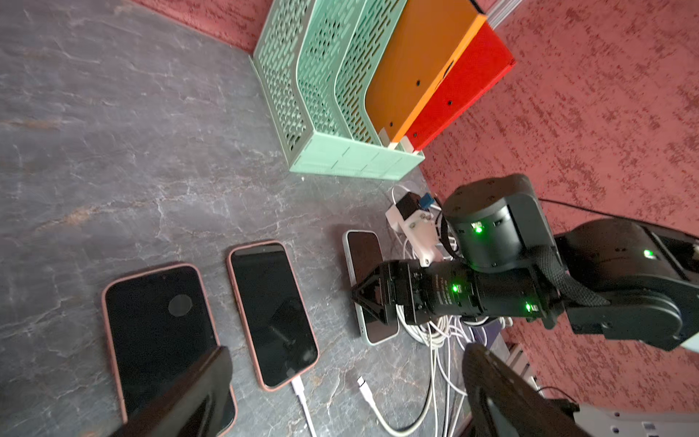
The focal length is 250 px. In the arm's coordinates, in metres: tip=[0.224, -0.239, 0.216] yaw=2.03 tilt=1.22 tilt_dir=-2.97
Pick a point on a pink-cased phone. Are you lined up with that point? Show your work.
Pink-cased phone: pixel (268, 241)
Where the gripper would land, going straight down: (211, 390)
Offset right in the picture ≈ 0.020 m
Offset up in the picture ≈ 0.152 m
Picture right, in the arm's axes = (cos(yaw), sin(yaw)) = (cos(2.03), sin(2.03)) = (-0.443, 0.896)
Picture up, in the arm's axes = (-sin(yaw), cos(yaw)) = (-0.896, -0.443)
Move = offset right · picture right + offset up · picture up = 0.020 · (-0.443, 0.896) + 0.152 · (-0.896, -0.443) = (-0.145, -0.049) m
Goal = tip + move = (0.224, -0.239) + (-0.145, -0.049) = (0.079, -0.288) m
Length of the move = √((-0.145)² + (-0.049)²) = 0.153 m
Lined up (within 0.02 m)? 0.153 ≥ 0.02, so no
